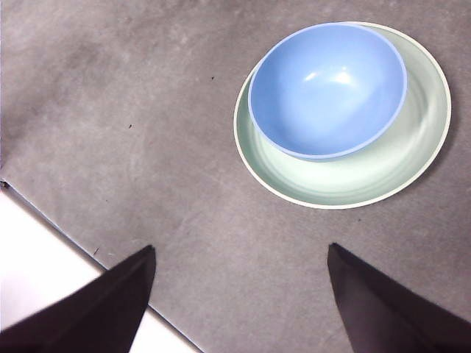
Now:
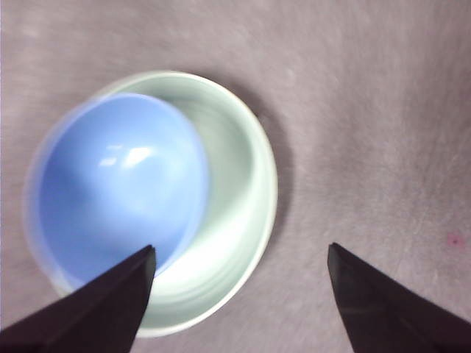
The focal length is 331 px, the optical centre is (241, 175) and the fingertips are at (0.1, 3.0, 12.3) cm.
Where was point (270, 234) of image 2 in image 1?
[422, 173]
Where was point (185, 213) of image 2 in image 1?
[357, 135]
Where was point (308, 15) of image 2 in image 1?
out of view
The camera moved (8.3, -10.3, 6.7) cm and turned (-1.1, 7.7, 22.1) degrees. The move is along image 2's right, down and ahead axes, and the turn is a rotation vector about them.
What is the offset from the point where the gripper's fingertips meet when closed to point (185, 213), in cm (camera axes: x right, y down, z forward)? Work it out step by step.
Match in image 1: (357, 135)
Lens distortion: small
With the camera's turn undone = (357, 135) rotated by (1.1, -7.7, -22.1) degrees = (287, 99)
Parallax in y = 99 − 213 = -114 px
Pixels from centre = 99 − 175 = -76 px
Depth = (focal length × move down − pixels from centre × move ahead) ÷ parallax = (331 × (-10.3) − (-76) × 6.7) ÷ (-114) = (-3409.3 − (-509.2)) ÷ (-114) = -2900.1 ÷ (-114) = 25.4 cm
Right of the camera = (x − centre x) × depth ÷ focal length = (185 − 241) × 25.4 ÷ 331 = -4.3 cm
Down from the camera = (y − centre y) × depth ÷ focal length = (213 − 175) × 25.4 ÷ 331 = 2.9 cm
From the fingertips = (right, down, depth) − fingertips = (-4.3, 2.9, 25.4) − (0.1, 3.0, 12.3) = (-4.4, -0.1, 13.1) cm
Between the fingers? no
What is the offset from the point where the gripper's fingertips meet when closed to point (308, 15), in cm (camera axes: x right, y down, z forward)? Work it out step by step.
Match in image 1: out of view, so can't triangulate
Estimated depth ≈ 27.4 cm
Right of the camera = (x − centre x) × depth ÷ focal length = (308 − 241) × 27.4 ÷ 331 = 5.5 cm
Down from the camera = (y − centre y) × depth ÷ focal length = (15 − 175) × 27.4 ÷ 331 = -13.2 cm
From the fingertips = (right, down, depth) − fingertips = (5.5, -13.2, 27.4) − (0.1, 3.0, 12.3) = (5.4, -16.2, 15.1) cm
Between the fingers? no
